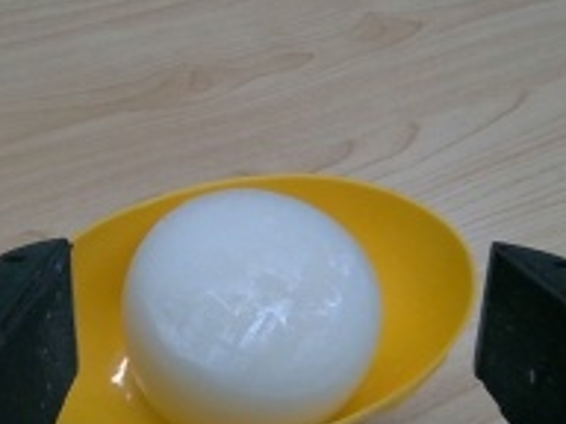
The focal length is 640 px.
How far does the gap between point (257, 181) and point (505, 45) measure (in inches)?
8.21

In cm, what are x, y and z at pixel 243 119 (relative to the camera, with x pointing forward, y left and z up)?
(28.0, 1.8, 4.0)

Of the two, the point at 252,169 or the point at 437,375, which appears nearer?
the point at 437,375

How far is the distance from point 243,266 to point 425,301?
58 mm

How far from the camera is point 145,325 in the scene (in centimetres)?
14.9

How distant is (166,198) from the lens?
17.5cm

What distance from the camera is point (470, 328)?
234 millimetres

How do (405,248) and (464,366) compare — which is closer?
(405,248)

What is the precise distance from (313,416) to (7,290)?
89 mm

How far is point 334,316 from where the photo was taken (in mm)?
152

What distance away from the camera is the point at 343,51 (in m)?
0.319

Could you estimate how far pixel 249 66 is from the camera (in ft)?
0.991

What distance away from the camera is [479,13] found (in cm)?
35.8

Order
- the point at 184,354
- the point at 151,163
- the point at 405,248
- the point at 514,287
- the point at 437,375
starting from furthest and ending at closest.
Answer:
the point at 151,163, the point at 437,375, the point at 405,248, the point at 184,354, the point at 514,287

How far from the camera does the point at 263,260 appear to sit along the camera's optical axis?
156 mm

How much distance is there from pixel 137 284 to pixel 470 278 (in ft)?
0.291

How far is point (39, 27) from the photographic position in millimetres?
295

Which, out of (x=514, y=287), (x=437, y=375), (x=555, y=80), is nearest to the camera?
(x=514, y=287)

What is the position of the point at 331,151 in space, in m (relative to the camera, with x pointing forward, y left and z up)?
(0.277, -0.020, 0.025)

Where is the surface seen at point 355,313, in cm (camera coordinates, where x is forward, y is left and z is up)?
(15.5, -1.7, -2.4)

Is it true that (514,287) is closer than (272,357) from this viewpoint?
Yes

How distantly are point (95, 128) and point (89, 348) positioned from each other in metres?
0.123

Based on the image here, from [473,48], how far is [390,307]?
19.8cm
